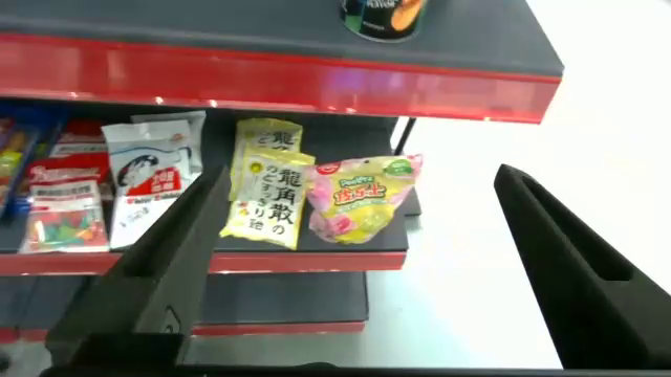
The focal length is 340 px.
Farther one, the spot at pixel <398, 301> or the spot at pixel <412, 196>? The spot at pixel <412, 196>.
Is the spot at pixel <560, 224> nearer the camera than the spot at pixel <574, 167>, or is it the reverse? The spot at pixel <560, 224>.
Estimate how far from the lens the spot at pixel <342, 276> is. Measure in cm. 101.7 cm.
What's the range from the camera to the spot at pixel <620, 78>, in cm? 185.2 cm.
